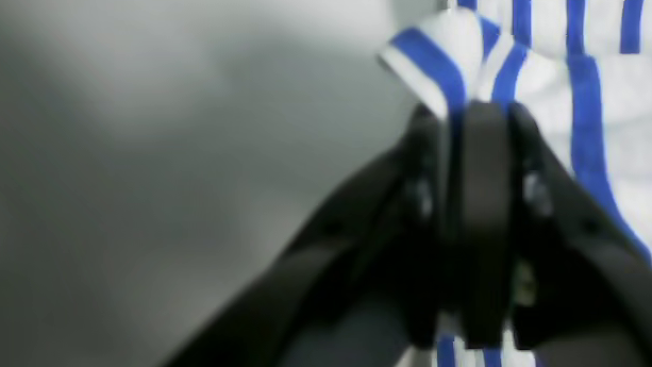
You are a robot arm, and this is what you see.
The extra depth of the spot at pixel (52, 106) over the spot at pixel (402, 204) is 15.0 cm.
The depth of the spot at pixel (232, 205) is 22.2 cm.
The spot at pixel (27, 263) sits 25.0 cm from the camera.
As for the spot at pixel (268, 206) and the spot at pixel (384, 188), the farther away is the spot at pixel (268, 206).
The z-distance from the camera to the spot at pixel (389, 15) is 19.6 cm.
The spot at pixel (384, 188) and the spot at pixel (268, 206) are 12.8 cm apart.
